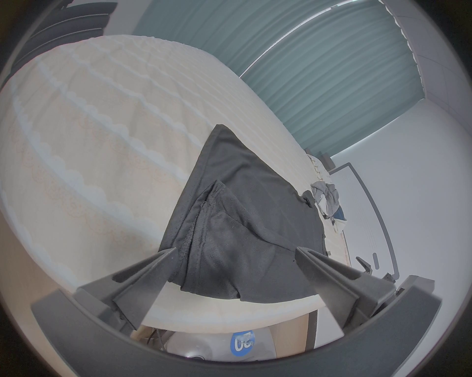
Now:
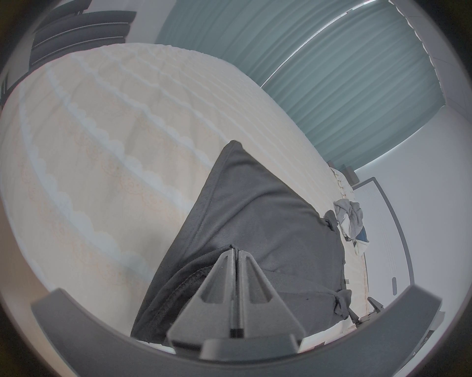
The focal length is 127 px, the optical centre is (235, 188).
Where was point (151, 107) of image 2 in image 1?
[145, 96]
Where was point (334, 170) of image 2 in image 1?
[311, 157]
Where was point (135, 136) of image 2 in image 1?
[136, 121]
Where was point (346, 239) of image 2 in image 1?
[325, 217]
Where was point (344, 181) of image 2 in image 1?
[321, 166]
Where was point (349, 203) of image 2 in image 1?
[325, 185]
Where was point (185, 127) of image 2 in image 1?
[177, 115]
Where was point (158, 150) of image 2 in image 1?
[157, 133]
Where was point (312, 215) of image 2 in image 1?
[292, 192]
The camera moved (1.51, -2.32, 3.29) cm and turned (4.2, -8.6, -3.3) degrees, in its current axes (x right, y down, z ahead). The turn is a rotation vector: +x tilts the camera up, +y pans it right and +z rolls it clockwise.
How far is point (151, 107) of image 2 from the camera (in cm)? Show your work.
Same point in image 1: (145, 96)
Lens distortion: too large to triangulate
Estimated depth ~ 15.5 cm
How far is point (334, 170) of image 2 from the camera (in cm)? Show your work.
Same point in image 1: (311, 157)
Lens distortion: too large to triangulate
Estimated depth ~ 123.7 cm
